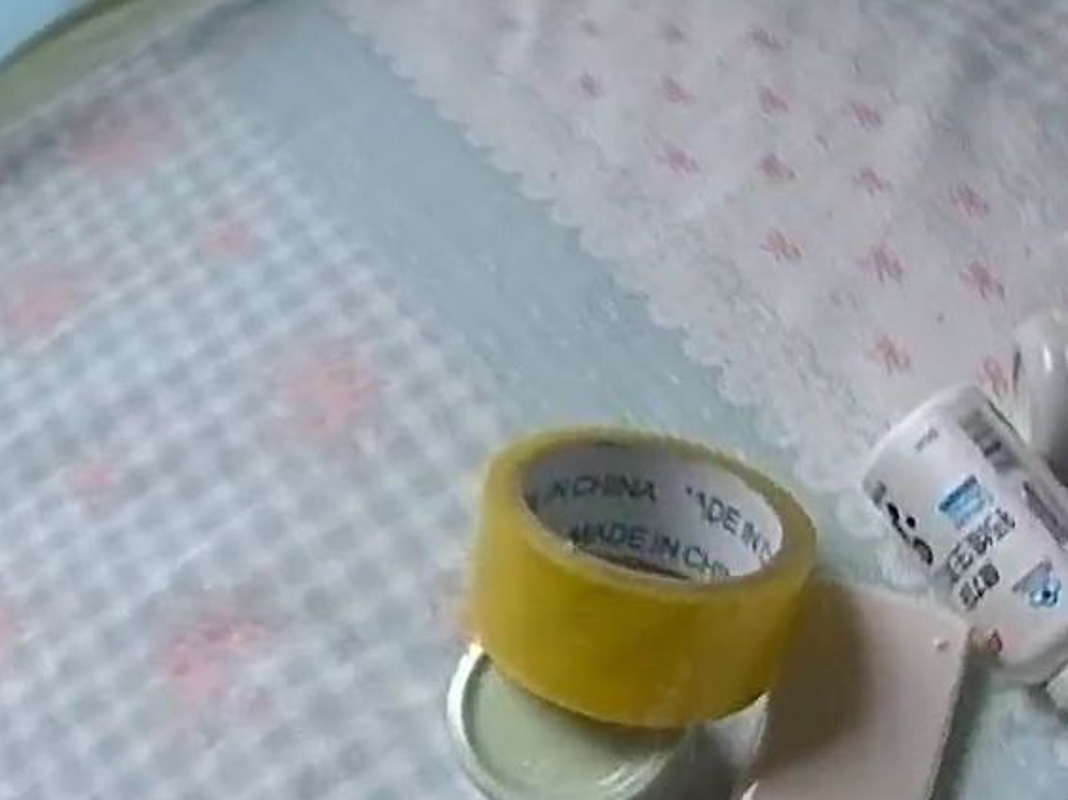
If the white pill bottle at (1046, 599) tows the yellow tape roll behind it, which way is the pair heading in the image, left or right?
Right
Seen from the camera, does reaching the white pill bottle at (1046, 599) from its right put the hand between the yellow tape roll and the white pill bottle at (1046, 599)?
No
